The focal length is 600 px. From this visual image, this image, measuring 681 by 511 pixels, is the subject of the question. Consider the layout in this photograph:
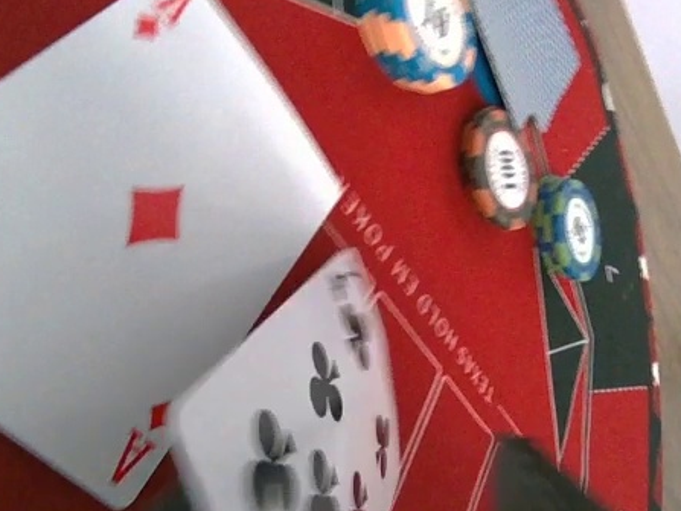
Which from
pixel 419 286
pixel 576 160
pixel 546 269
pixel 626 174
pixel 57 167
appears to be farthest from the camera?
pixel 626 174

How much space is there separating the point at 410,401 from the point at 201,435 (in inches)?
3.83

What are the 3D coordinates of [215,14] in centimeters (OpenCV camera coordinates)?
(-2.6, -5.0, 12.5)

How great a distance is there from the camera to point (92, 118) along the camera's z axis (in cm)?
10.4

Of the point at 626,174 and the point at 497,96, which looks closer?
the point at 497,96

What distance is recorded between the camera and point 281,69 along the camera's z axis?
13.8 cm

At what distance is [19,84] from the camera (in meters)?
0.10

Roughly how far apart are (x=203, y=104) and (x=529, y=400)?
0.506ft

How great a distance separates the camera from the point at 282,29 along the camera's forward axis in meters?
0.14

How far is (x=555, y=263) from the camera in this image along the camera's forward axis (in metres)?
0.22

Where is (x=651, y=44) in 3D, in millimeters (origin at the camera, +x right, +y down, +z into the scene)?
(215, -145, 399)

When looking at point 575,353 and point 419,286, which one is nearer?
point 419,286

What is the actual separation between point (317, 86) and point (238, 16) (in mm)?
25

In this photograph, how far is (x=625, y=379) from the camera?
0.28m

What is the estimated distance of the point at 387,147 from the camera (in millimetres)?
164

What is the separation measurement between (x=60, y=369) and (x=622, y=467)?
26.2 centimetres

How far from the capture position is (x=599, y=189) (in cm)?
28.6

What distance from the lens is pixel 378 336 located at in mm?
151

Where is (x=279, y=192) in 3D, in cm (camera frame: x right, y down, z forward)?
(-1.3, -1.4, 13.3)

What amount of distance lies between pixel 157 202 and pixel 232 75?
0.03 m

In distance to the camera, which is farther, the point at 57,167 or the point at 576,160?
the point at 576,160

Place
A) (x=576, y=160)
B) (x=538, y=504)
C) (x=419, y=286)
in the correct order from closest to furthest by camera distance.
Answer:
1. (x=538, y=504)
2. (x=419, y=286)
3. (x=576, y=160)

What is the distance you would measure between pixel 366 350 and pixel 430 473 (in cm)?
4.9
